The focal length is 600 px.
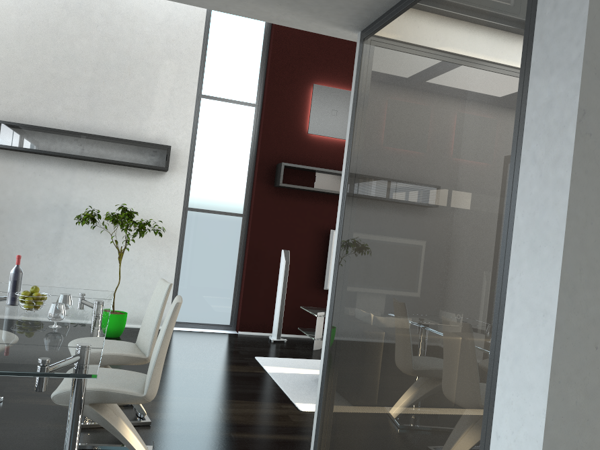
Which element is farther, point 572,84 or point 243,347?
point 243,347

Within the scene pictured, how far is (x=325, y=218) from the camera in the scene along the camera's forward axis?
816 cm

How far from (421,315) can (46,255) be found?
5.87m

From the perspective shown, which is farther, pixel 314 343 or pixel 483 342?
pixel 314 343

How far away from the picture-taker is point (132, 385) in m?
3.36

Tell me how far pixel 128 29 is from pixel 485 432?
22.4 ft

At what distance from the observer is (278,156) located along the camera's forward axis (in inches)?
314

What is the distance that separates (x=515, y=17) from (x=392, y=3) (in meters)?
1.19

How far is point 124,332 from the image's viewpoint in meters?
7.14

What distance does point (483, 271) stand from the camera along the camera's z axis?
213 centimetres

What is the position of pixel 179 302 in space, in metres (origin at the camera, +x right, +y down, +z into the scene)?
(-0.66, 0.43, 3.32)

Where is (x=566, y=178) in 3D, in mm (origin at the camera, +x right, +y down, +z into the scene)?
(797, -139, 1762)

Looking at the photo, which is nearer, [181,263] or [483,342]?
[483,342]

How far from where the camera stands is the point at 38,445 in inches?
140

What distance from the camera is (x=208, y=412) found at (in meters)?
4.50

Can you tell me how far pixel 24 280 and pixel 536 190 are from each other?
6.67 metres

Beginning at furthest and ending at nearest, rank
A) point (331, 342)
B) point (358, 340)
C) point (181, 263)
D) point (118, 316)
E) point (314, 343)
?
point (181, 263)
point (314, 343)
point (118, 316)
point (331, 342)
point (358, 340)

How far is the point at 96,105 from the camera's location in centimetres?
734

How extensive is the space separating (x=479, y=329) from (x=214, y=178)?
6189 millimetres

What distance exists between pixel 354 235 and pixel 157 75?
5018mm

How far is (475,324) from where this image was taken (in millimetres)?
2145

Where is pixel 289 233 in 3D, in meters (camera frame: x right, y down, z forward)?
(-0.14, 0.12, 8.03)

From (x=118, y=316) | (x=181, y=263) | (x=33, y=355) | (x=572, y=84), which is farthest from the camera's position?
(x=181, y=263)
